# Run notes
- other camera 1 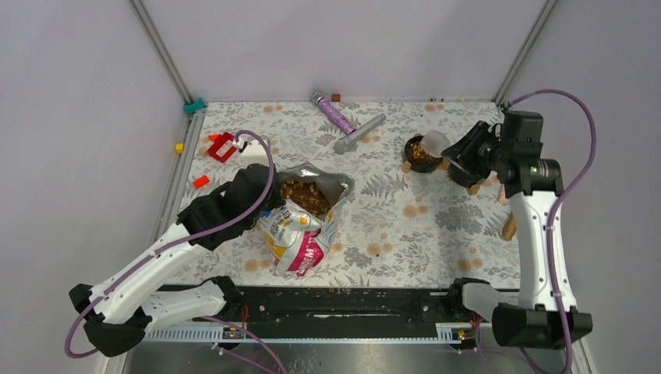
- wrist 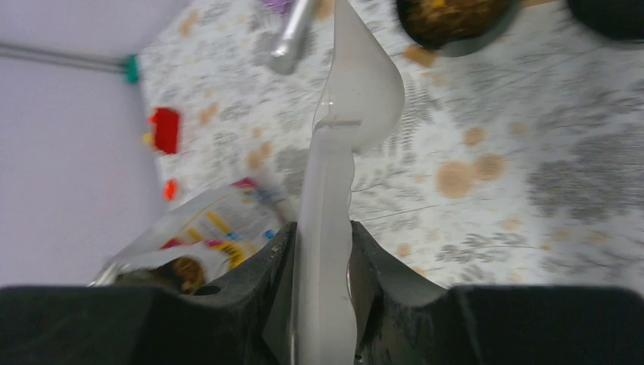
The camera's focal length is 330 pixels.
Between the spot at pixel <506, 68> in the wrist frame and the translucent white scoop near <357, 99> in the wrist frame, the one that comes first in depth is the translucent white scoop near <357, 99> in the wrist frame.
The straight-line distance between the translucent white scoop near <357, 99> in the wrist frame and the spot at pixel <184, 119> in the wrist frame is 27.3 inches.
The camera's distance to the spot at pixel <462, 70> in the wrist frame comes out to 14.8 inches.
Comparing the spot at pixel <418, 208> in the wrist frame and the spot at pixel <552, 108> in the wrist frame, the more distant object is the spot at pixel <418, 208> in the wrist frame.
